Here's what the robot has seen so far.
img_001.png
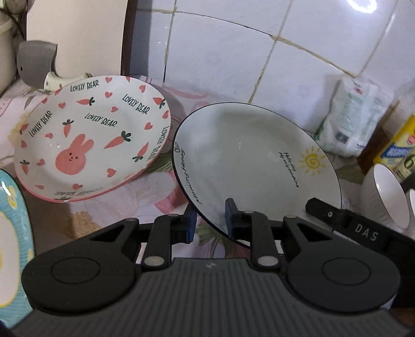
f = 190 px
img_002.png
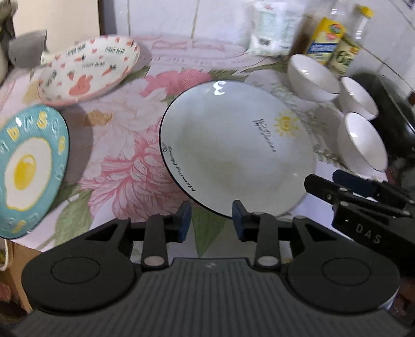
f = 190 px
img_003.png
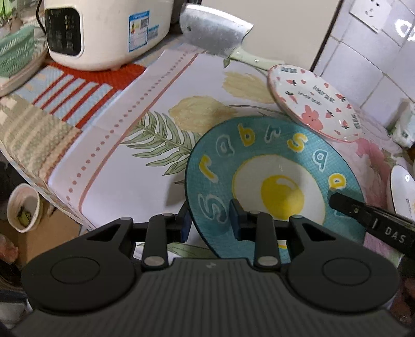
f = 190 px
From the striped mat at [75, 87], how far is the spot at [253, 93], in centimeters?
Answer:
30.2 cm
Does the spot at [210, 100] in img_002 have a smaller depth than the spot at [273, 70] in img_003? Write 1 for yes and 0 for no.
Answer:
1
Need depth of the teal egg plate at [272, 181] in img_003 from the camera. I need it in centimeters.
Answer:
20.2 cm
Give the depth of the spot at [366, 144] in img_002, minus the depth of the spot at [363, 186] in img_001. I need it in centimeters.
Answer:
6.7 cm
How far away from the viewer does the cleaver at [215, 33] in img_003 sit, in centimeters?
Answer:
34.5 cm
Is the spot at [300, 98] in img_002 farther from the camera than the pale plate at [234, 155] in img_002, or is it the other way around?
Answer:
the spot at [300, 98] in img_002
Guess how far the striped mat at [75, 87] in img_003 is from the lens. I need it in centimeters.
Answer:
25.1 cm
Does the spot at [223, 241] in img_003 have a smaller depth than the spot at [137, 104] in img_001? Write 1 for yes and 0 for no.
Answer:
1
